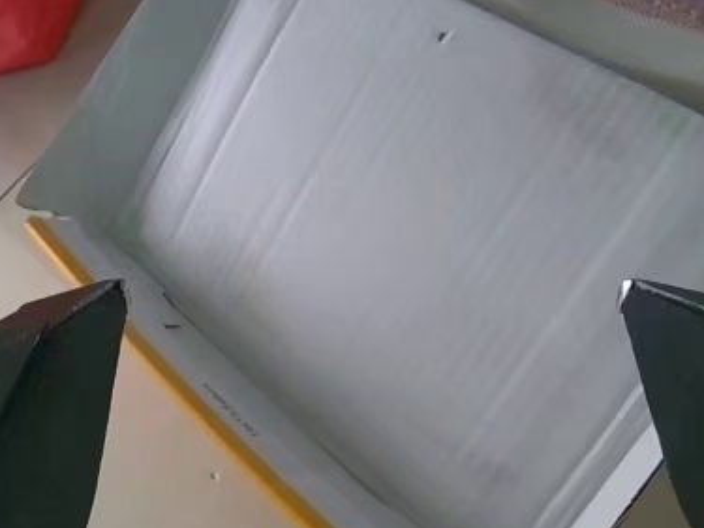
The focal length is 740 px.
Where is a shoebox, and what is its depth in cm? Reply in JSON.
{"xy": [372, 207], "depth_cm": 22.3}
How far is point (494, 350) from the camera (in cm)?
20.2
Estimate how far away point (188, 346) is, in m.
0.24
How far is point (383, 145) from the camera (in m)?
0.22
